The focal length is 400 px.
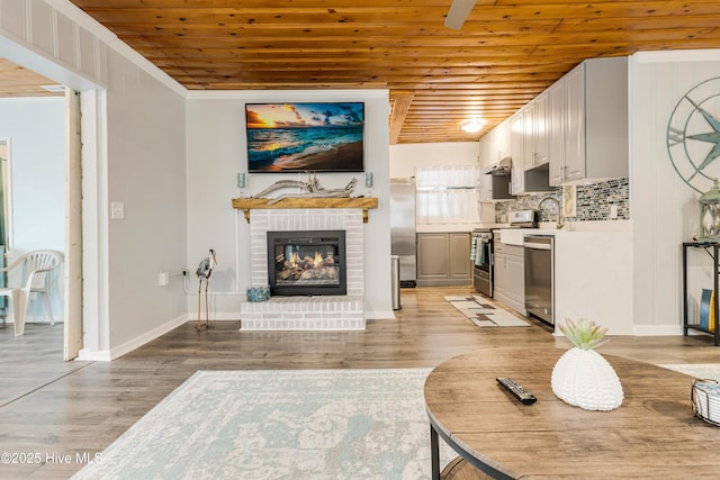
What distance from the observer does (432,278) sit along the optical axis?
7.16m

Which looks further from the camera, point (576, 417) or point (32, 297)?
point (32, 297)

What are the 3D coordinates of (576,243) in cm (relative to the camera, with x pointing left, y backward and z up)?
(-200, -371, -3)

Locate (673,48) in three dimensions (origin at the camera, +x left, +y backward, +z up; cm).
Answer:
(-283, -364, 173)

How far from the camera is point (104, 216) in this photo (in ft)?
10.5

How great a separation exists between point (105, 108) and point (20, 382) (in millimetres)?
2083

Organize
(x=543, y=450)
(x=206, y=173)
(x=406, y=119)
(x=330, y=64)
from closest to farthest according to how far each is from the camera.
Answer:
(x=543, y=450) < (x=330, y=64) < (x=206, y=173) < (x=406, y=119)

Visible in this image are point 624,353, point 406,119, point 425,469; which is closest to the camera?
point 425,469

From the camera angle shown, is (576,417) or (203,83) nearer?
(576,417)

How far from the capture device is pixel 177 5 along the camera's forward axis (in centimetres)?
282

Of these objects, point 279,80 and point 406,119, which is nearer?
point 279,80

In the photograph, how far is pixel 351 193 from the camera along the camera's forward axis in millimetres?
4570

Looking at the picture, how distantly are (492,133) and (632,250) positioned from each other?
137 inches

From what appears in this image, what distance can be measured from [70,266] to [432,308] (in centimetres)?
380

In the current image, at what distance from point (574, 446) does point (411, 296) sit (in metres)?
5.18

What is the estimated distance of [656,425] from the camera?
3.57 ft

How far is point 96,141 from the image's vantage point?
3.17m

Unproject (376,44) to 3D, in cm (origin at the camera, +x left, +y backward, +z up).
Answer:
(-14, -344, 167)

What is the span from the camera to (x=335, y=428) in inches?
78.5

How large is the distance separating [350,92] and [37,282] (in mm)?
3897

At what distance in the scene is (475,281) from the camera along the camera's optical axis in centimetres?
658

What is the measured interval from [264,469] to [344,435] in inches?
16.3

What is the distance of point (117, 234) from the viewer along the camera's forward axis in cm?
330
